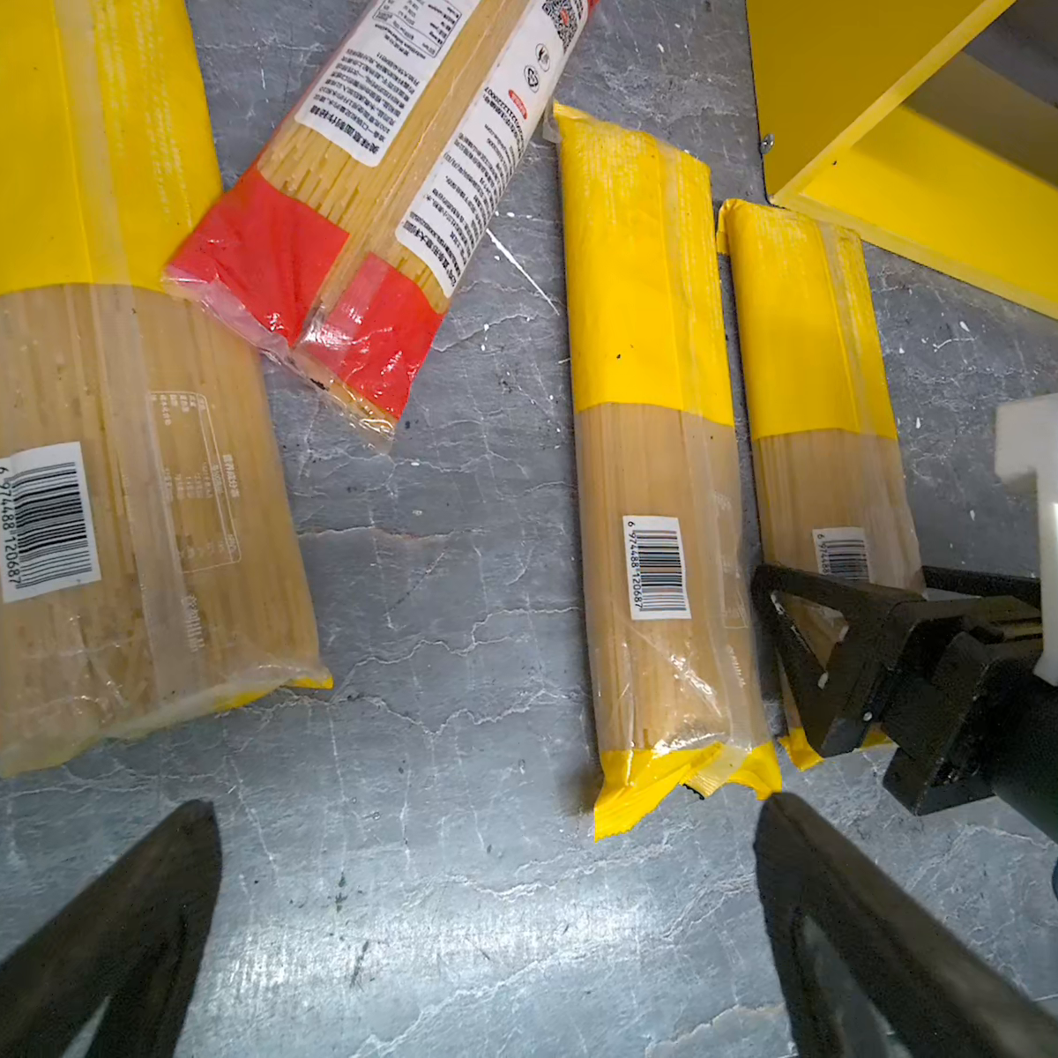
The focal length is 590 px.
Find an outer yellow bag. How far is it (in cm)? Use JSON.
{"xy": [678, 711], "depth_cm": 22.0}
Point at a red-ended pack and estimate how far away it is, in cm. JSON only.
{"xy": [325, 258], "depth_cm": 21.5}
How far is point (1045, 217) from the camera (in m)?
0.460
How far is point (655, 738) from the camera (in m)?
0.218
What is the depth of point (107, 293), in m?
0.182
